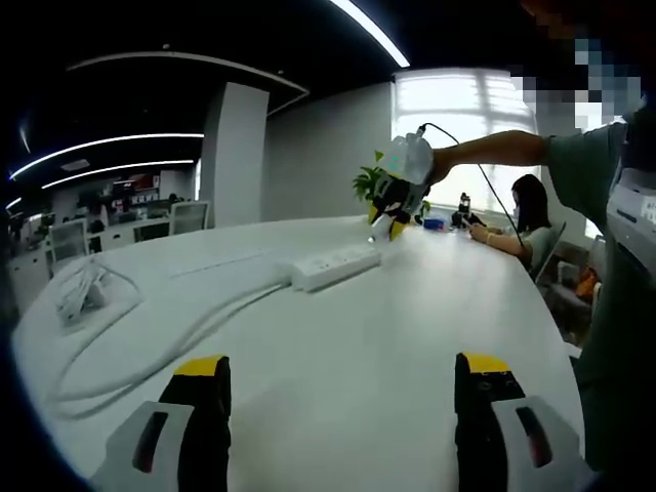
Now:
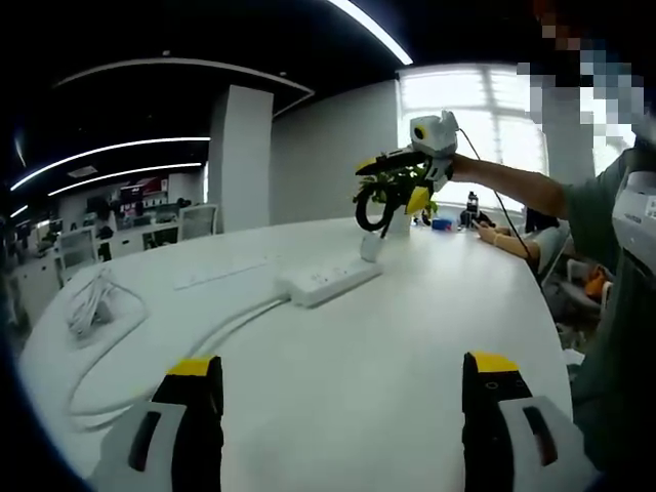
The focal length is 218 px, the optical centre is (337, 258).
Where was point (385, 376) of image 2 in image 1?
[393, 354]
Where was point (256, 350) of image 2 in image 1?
[258, 330]
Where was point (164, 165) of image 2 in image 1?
[157, 161]
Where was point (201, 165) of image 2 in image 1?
[193, 162]
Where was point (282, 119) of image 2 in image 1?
[277, 118]
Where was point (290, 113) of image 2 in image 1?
[285, 112]
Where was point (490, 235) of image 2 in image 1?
[482, 234]
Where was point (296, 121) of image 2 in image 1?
[291, 120]
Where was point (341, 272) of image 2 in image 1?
[341, 259]
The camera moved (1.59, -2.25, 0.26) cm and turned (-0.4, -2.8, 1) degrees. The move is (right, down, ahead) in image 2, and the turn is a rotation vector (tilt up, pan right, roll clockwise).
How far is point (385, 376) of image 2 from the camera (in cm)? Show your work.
Match in image 1: (393, 354)
Lens distortion: too large to triangulate
Estimated depth ≈ 16.7 cm
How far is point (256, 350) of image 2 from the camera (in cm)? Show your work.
Match in image 1: (258, 330)
Lens distortion: too large to triangulate
Estimated depth ≈ 19.9 cm
